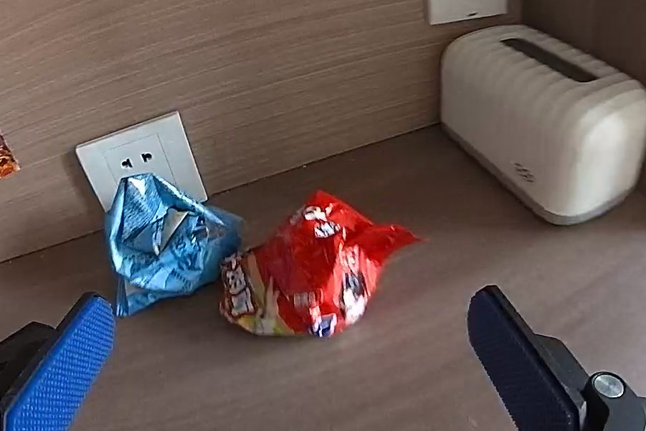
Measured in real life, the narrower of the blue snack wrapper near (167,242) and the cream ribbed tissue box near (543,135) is the blue snack wrapper.
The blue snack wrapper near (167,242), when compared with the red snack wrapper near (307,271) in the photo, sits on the left.
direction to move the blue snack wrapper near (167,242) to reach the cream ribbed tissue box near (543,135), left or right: right
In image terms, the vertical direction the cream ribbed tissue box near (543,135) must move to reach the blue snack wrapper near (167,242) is down.
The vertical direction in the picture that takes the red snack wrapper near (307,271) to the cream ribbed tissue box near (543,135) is up.
